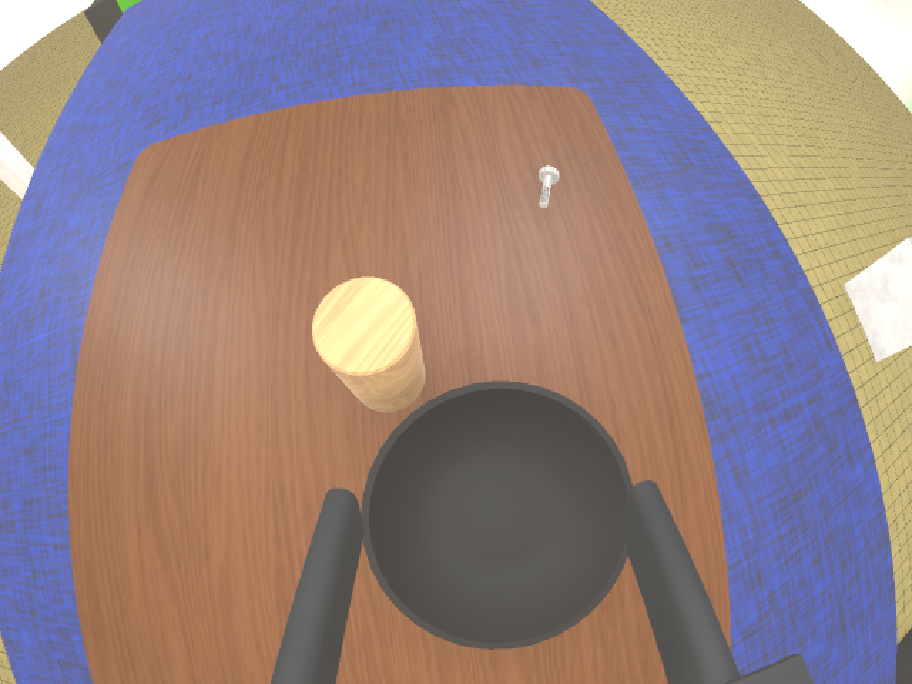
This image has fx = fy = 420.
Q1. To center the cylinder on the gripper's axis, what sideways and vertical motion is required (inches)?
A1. Go 1.5 in to the left and 1.4 in up.

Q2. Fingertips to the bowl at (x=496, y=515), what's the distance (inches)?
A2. About 2.4 in straight-line.

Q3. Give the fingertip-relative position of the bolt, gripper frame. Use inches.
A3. Roughly 1.6 in to the right, 3.0 in up and 6.3 in forward.

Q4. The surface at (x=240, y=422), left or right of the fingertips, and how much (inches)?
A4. Close to 4.5 in to the left.

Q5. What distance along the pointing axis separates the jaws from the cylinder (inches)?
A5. 1.5 in.

